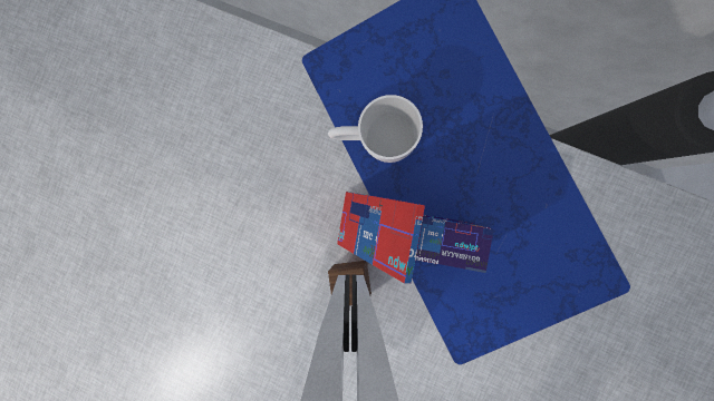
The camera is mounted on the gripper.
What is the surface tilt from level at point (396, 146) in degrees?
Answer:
0°
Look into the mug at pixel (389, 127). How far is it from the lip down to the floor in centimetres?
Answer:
5.9 cm
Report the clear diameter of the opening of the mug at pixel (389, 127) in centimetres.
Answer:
6.6 cm
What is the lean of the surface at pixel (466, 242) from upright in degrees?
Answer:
90°
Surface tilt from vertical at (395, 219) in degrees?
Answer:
32°
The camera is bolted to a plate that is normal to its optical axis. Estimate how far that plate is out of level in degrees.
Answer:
6°
